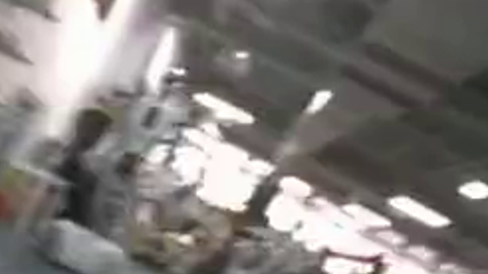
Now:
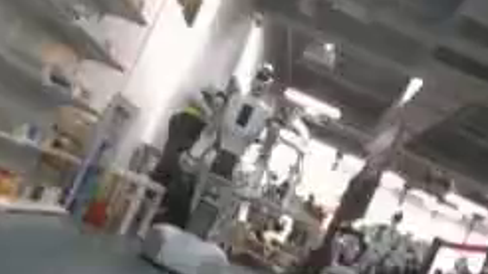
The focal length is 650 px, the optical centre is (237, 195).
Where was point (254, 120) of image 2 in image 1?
[160, 122]
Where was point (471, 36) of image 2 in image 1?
[374, 57]
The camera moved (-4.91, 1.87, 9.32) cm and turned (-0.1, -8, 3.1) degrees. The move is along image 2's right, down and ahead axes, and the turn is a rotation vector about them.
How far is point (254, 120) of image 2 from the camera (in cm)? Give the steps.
Same point in image 1: (160, 122)
Lens distortion: small
Corrected for the turn = (160, 122) rotated by (0.1, 8, -3.1) degrees = (247, 123)
Shift in x = 247 - 254 = -7 px, too small to triangulate
Depth by eye ~ 497.8 cm
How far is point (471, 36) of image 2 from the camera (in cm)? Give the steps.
Same point in image 1: (374, 57)
Lens distortion: small
Corrected for the turn = (374, 57) rotated by (0.1, 8, -3.1) degrees = (464, 40)
Shift in x = 464 - 471 = -7 px, too small to triangulate
Depth by eye ~ 719.2 cm
